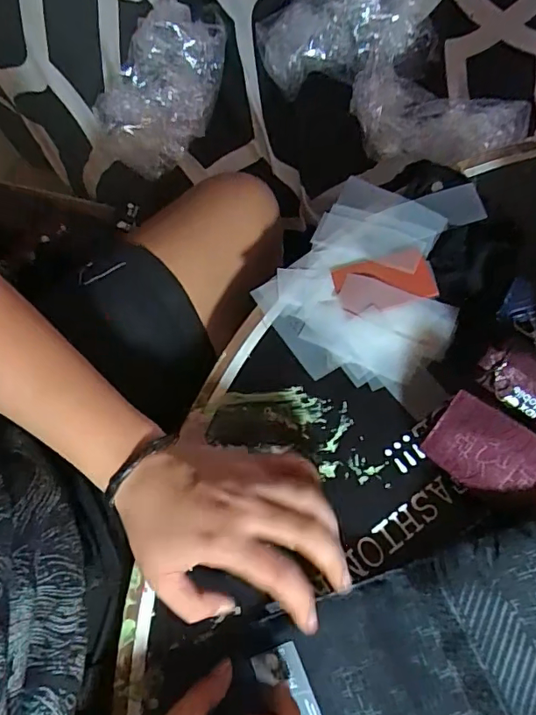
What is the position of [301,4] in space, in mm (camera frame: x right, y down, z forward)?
(56, -588, 847)

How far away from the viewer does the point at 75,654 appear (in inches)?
12.50

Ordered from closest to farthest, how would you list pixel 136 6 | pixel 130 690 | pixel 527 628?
pixel 527 628
pixel 130 690
pixel 136 6

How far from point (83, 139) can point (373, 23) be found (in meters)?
0.54

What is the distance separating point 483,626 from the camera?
1.099 ft

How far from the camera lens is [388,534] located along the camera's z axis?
39.3cm

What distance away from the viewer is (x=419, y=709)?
12.82 inches

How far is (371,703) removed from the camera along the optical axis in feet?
1.06

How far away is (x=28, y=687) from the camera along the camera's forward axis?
29.7cm

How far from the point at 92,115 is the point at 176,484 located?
74.3 centimetres

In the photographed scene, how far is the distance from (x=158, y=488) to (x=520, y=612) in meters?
0.24

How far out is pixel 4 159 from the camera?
47.45 inches

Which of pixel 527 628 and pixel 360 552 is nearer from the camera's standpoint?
pixel 527 628

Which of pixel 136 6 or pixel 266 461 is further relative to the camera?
pixel 136 6

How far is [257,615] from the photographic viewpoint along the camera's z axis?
0.37 metres

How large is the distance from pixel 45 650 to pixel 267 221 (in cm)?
41.7

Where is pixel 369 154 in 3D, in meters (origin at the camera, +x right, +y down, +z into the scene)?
(0.168, -0.337, 0.847)

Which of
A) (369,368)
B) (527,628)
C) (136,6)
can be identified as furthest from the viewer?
(136,6)

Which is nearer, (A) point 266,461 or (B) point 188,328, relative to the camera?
(A) point 266,461

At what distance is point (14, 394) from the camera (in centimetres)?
33.9

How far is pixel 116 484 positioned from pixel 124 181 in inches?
28.28

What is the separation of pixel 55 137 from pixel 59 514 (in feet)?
2.64

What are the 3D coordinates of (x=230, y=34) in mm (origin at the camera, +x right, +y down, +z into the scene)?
(-62, -541, 850)
